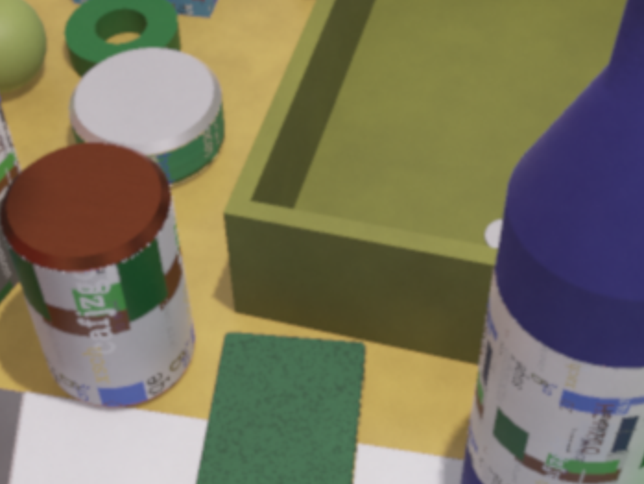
Operator: How much further from the lens than point (517, 305) is the sponge at (279, 449), in centimeters? Tell me briefly.
Robot: Something like 11.7 centimetres.
Operator: What's the distance from my viewpoint to point (163, 10), in centimeters? Tell me briefly.
Robot: 71.7 centimetres or so.
Operator: Range to the can at (102, 270), in centimeters? Tell me briefly.
Robot: About 47.4 centimetres.
Operator: Is the separation between point (495, 217) and the camera under 40 centimetres?
Robot: no
Operator: How far from point (517, 305) is the sponge at (279, 449), in centimeters? Tell me briefly.
Robot: 15.8 centimetres
Operator: I'd like the distance from the camera to point (144, 218). Measure in centimeters. Tell me briefly.
Robot: Roughly 48.4 centimetres from the viewpoint.
Operator: Quick check: how far is the can at (102, 270) from point (144, 218), in centimeters? Tell me briefly.
Robot: Approximately 2.8 centimetres.
Operator: Which one is more distant from the lens: point (104, 387) or point (209, 248)? Tell me briefly.
Robot: Looks like point (209, 248).
